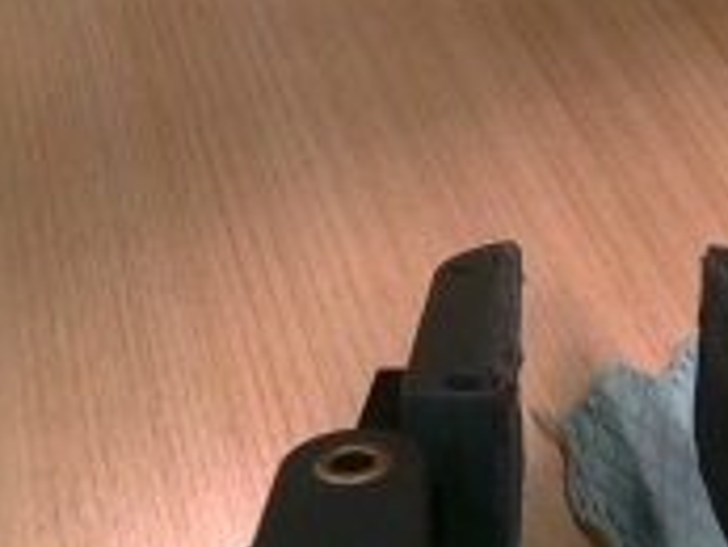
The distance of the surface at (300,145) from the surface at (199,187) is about 17 mm.
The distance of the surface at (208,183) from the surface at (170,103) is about 20 mm.
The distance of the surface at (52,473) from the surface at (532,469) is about 64 mm.
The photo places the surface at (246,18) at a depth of 173 mm.
